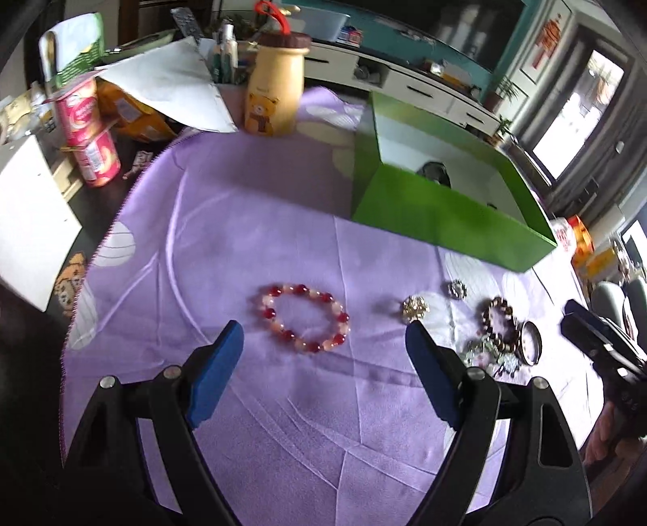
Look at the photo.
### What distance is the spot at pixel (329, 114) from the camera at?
about 36.7cm

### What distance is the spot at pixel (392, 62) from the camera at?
about 128.9cm

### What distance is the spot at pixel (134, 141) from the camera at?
about 23.2cm

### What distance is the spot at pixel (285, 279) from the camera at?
about 18.8cm

